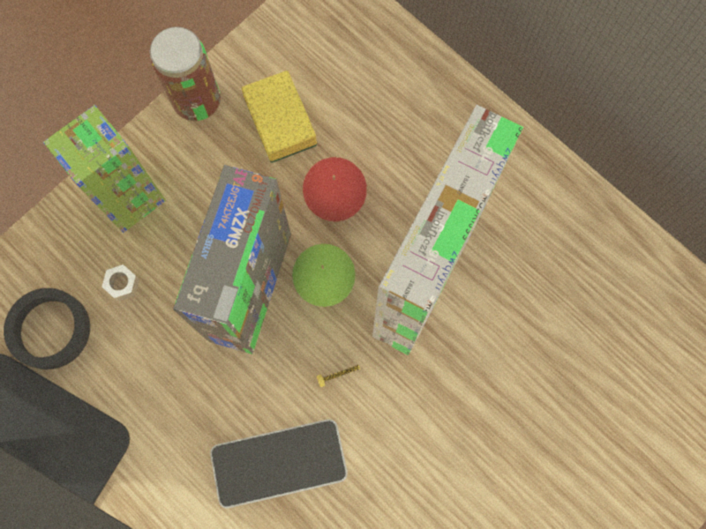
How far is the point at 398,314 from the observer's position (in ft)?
2.713

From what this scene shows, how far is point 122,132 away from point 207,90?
0.148 metres

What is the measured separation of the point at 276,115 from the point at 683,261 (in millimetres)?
569

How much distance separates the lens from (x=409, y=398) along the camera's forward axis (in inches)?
40.01

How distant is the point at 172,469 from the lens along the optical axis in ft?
3.265

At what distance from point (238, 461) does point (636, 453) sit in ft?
1.609

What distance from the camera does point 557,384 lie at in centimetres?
102.0

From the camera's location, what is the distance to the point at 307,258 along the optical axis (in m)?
0.992

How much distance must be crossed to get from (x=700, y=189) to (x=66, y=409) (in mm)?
891

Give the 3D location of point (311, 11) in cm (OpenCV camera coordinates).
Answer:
(-5.9, -36.2, 115.4)

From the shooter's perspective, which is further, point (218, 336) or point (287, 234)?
point (287, 234)

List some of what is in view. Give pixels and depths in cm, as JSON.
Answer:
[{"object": "box", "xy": [442, 228], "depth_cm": 77.2}]

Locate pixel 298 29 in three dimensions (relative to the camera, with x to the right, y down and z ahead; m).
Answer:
(-0.077, -0.334, 1.147)

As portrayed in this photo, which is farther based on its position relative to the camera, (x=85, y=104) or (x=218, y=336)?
(x=85, y=104)

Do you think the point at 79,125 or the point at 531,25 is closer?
the point at 79,125

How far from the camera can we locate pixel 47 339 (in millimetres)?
1036

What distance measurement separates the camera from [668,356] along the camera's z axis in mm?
1029

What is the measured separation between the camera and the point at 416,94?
44.13 inches
